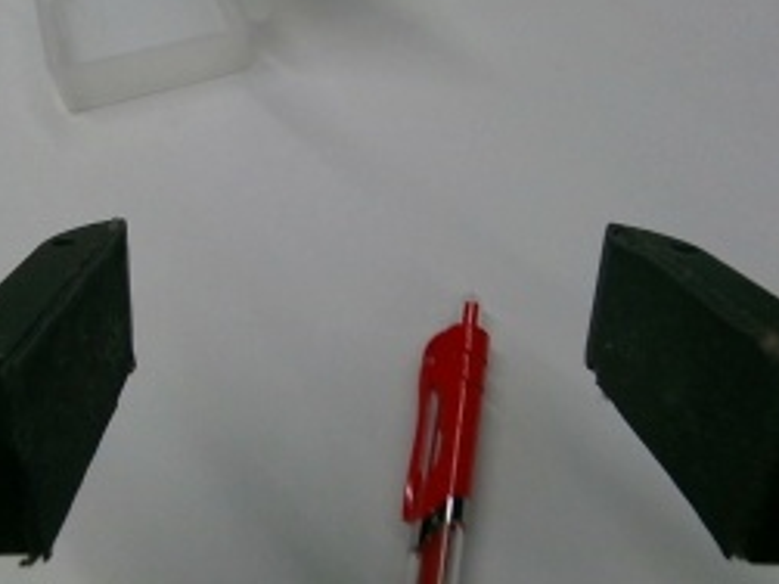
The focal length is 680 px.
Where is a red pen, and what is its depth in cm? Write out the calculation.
Location: (448, 424)
Endpoints: (414, 437), (476, 445)
Span in pixels = sqrt((476 - 414)^2 + (445 - 437)^2) = 63 px
Physical span ≈ 1.4 cm
Depth = focal length * physical span / span in pixels = 680 * 1.4 / 63 = 15.1 cm
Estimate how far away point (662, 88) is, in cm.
24.1
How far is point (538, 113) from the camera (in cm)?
23.6
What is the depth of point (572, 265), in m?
0.196
